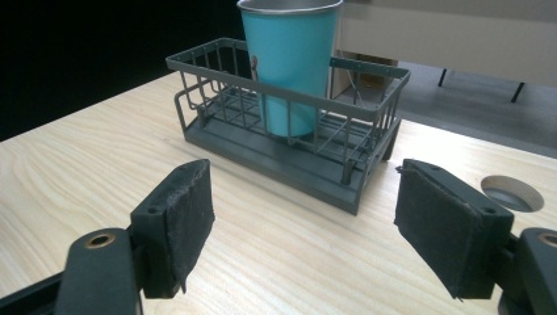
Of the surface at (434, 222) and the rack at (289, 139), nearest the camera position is the surface at (434, 222).
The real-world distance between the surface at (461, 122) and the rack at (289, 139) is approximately 169.2 centimeters.
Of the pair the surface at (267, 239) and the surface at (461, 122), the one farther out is the surface at (461, 122).
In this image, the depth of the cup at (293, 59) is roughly 22.3 centimeters.
